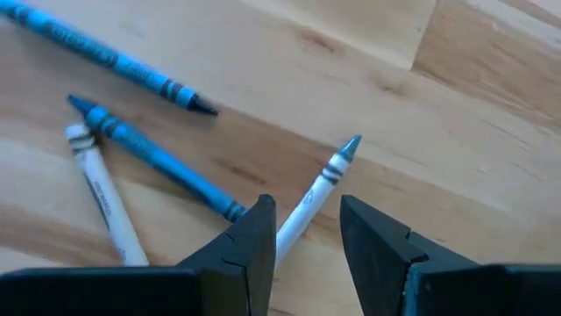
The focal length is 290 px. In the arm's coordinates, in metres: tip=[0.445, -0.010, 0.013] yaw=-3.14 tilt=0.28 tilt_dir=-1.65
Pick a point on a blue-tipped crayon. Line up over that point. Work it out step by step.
Blue-tipped crayon: at (28, 17)
Going straight down, the gripper lands at: (309, 197)
Error right in the image ≈ -0.109 m
Error up in the image ≈ 0.071 m
Image right, in the arm's axes = (cos(yaw), sin(yaw)) = (cos(-3.14), sin(-3.14)) = (-1.000, -0.002)
Image up, in the arm's axes = (-sin(yaw), cos(yaw)) = (0.002, -1.000)
Move = error right * image right + error up * image up = -0.109 * (-1.000, -0.002) + 0.071 * (0.002, -1.000) = (0.109, -0.071) m
New position = tip + move = (0.445, -0.010) + (0.109, -0.071) = (0.554, -0.081) m
Length of the move = sqrt(0.109^2 + (-0.071)^2) = 0.130 m
Already lined up (within 0.02 m)? 0.130 >= 0.02, so no
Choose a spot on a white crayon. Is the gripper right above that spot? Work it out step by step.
White crayon: at (79, 134)
Going straight down, the gripper lands at: (309, 197)
Error right in the image ≈ -0.093 m
Error up in the image ≈ 0.026 m
Image right, in the arm's axes = (cos(yaw), sin(yaw)) = (cos(-3.14), sin(-3.14)) = (-1.000, -0.002)
Image up, in the arm's axes = (-sin(yaw), cos(yaw)) = (0.002, -1.000)
Move = error right * image right + error up * image up = -0.093 * (-1.000, -0.002) + 0.026 * (0.002, -1.000) = (0.093, -0.026) m
New position = tip + move = (0.445, -0.010) + (0.093, -0.026) = (0.538, -0.036) m
Length of the move = sqrt(0.093^2 + (-0.026)^2) = 0.097 m
Lined up (within 0.02 m)? 0.097 >= 0.02, so no
